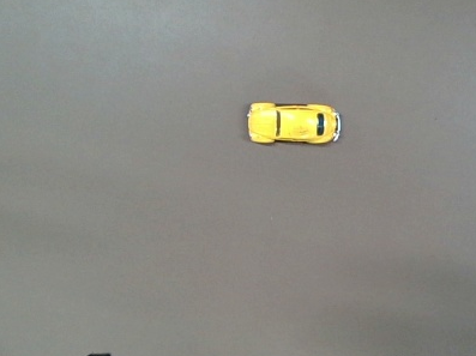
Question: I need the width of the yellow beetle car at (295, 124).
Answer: 4 cm

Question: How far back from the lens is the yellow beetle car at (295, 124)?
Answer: 54 cm

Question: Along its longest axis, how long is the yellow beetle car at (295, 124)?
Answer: 11 cm

